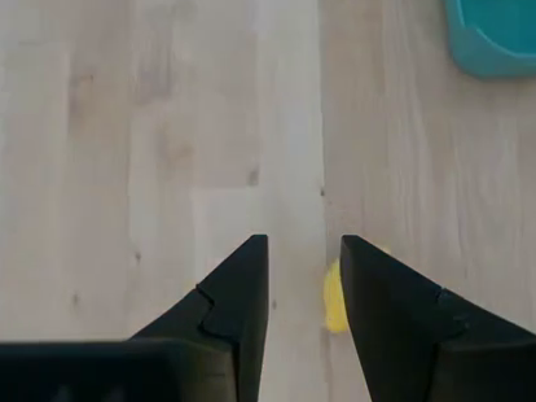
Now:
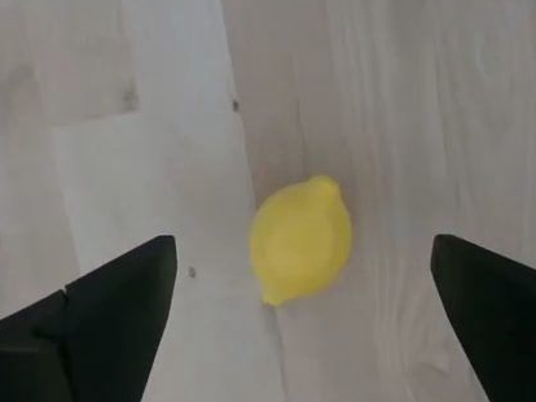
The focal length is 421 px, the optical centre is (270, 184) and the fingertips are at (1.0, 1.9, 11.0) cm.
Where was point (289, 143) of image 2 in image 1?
[354, 221]
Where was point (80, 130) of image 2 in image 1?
[217, 192]
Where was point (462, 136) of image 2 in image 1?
[471, 235]
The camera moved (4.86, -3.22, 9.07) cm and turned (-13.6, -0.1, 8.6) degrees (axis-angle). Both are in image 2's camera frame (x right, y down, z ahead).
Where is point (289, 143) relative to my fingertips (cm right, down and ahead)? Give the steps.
Same point in image 1: (354, 221)
Lens distortion: small
With the camera's turn undone = (354, 221) rotated by (13.6, 0.1, -8.6) degrees = (353, 108)
Parallax in x = 353 - 289 = 64 px
Pixels from centre = 353 - 270 = 83 px
Depth = (focal length * move right - pixels from centre * move ahead) / parallax = (421 * 4.86 - 83 * 9.07) / 64 = (2046.06 - 752.81) / 64 = 1293.25 / 64 = 20.2 cm
Right of the camera = (x - centre x) * depth / focal length = (289 - 270) * 20.2 / 421 = 0.9 cm
Down from the camera = (y - centre y) * depth / focal length = (143 - 184) * 20.2 / 421 = -2.0 cm
From the fingertips = (right, down, depth) - fingertips = (0.9, -2.0, 20.2) - (1.0, 1.9, 11.0) = (-0.1, -3.9, 9.2) cm
Would closing now pinch that exact spot? no
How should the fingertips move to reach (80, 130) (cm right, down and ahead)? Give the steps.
Same point in image 1: (217, 192)
Lens distortion: small
With the camera's turn undone = (217, 192) rotated by (13.6, 0.1, -8.6) degrees = (211, 99)
Parallax in x = 211 - 80 = 131 px
Pixels from centre = 211 - 270 = -59 px
Depth = (focal length * move right - pixels from centre * move ahead) / parallax = (421 * 4.86 - (-59) * 9.07) / 131 = (2046.06 - (-535.13)) / 131 = 2581.19 / 131 = 19.7 cm
Right of the camera = (x - centre x) * depth / focal length = (80 - 270) * 19.7 / 421 = -8.9 cm
Down from the camera = (y - centre y) * depth / focal length = (130 - 184) * 19.7 / 421 = -2.5 cm
From the fingertips = (right, down, depth) - fingertips = (-8.9, -2.5, 19.7) - (1.0, 1.9, 11.0) = (-9.9, -4.4, 8.7) cm
Would closing now pinch that exact spot? no
